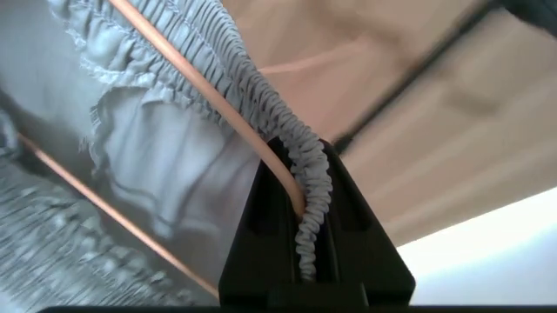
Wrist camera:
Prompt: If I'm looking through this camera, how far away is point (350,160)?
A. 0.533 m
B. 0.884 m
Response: B

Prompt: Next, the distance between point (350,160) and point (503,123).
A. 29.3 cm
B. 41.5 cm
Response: B

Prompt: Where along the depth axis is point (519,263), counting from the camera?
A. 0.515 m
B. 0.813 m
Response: B

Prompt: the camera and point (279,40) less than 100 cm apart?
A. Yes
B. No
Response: A

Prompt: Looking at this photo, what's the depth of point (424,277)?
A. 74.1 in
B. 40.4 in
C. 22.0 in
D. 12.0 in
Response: B

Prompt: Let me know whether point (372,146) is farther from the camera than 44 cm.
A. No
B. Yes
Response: B

